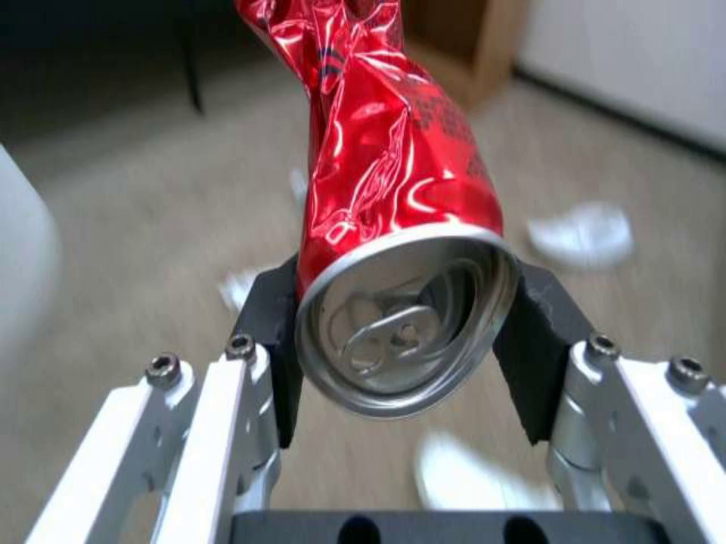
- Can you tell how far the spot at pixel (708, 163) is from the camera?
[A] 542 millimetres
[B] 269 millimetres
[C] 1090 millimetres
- [C] 1090 millimetres
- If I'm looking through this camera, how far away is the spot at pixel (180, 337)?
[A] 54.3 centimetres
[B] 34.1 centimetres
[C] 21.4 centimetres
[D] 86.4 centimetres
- [A] 54.3 centimetres
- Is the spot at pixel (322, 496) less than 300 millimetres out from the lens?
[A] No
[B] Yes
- [A] No
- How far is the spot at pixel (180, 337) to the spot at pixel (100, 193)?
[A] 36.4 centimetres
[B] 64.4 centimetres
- [A] 36.4 centimetres
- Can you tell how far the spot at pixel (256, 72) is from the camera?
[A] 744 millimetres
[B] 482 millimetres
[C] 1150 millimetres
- [C] 1150 millimetres
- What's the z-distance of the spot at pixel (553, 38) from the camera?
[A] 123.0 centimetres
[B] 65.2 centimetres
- [A] 123.0 centimetres
